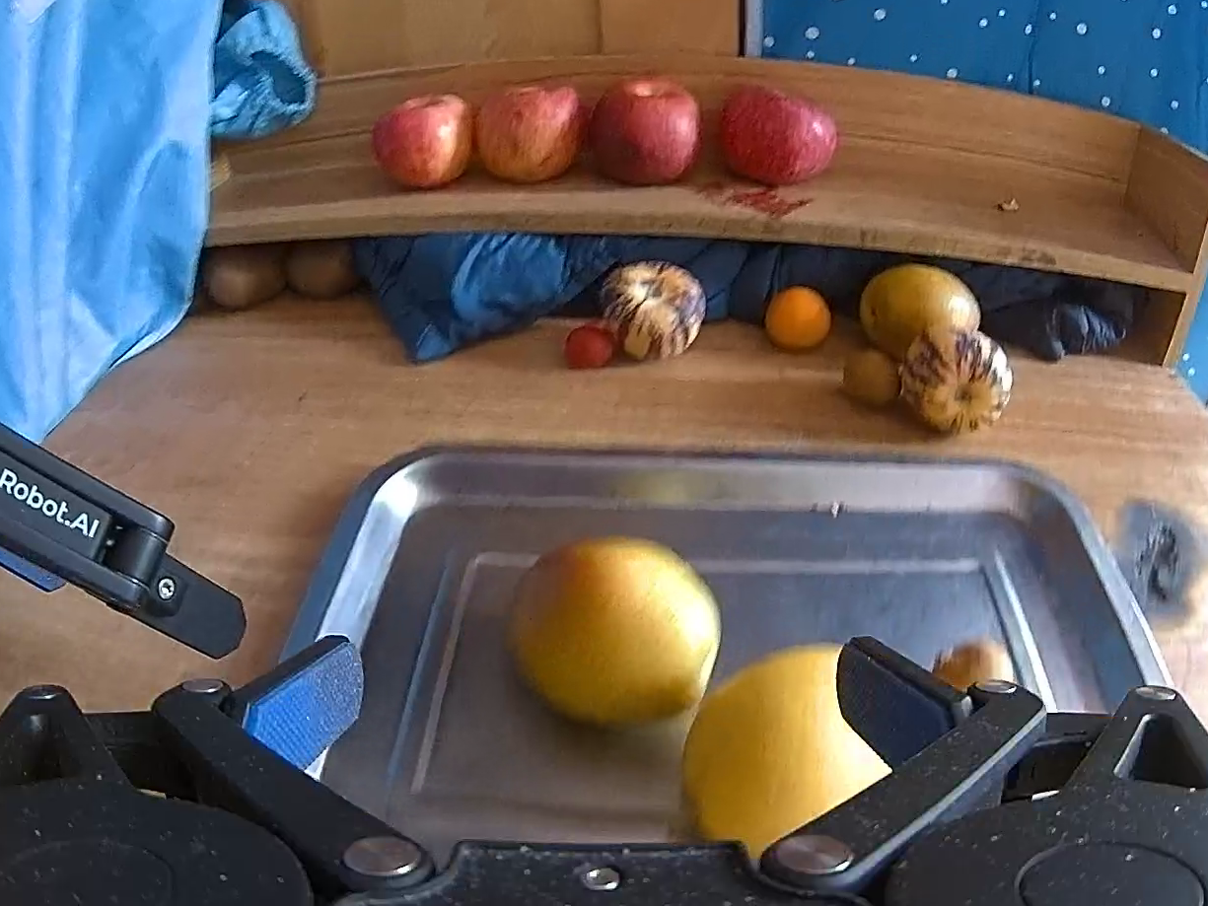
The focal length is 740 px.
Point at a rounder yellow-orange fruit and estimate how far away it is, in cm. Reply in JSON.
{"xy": [616, 630], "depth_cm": 19.7}
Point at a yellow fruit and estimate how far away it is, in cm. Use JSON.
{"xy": [774, 748], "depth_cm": 16.3}
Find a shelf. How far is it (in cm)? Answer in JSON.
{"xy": [937, 210], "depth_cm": 38.4}
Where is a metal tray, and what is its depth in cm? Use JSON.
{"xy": [385, 522], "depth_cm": 28.8}
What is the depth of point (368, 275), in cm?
43.4
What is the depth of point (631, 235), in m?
0.396
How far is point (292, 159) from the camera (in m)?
0.483
